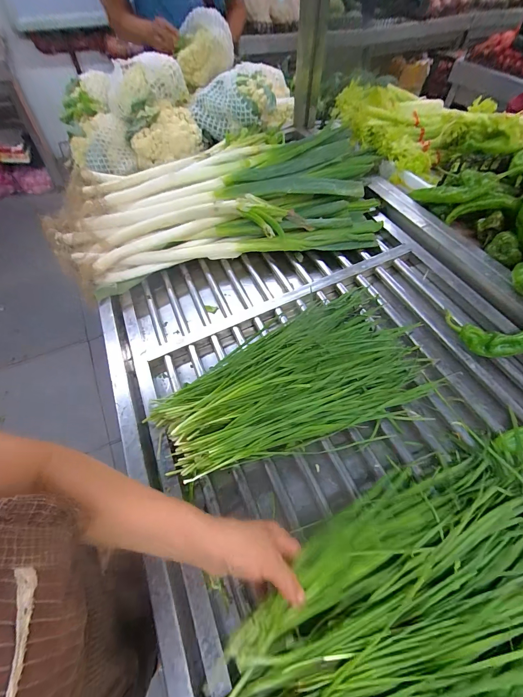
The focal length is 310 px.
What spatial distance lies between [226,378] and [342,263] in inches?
15.36

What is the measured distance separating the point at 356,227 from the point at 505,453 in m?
0.513

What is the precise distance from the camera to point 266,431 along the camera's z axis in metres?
0.451

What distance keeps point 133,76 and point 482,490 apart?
136.6cm

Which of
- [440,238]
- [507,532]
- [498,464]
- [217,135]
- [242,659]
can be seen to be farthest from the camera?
[217,135]

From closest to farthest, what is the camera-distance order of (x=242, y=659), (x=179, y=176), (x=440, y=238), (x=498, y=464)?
(x=242, y=659), (x=498, y=464), (x=440, y=238), (x=179, y=176)

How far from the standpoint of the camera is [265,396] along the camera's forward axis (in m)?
0.463

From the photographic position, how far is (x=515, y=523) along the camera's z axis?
0.361 metres

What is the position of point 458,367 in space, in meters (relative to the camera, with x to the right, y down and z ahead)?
(0.326, 0.031, 0.516)

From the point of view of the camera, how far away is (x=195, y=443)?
1.465 feet

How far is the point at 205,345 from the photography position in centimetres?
61.6

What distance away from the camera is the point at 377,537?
1.126 ft

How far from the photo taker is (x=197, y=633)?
366 mm

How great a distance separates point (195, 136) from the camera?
1.031 metres

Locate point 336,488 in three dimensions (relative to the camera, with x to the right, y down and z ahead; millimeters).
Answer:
(109, 205, 455)

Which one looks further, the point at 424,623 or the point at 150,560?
the point at 150,560

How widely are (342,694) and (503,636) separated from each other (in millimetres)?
164

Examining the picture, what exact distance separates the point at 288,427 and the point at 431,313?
358 millimetres

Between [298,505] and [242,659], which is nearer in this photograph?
[242,659]

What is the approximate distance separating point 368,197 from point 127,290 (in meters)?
0.614

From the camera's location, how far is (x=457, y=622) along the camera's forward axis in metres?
0.303

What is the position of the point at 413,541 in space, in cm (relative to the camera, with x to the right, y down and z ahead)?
(16.8, 21.4, 34.3)

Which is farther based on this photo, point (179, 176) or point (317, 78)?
point (317, 78)
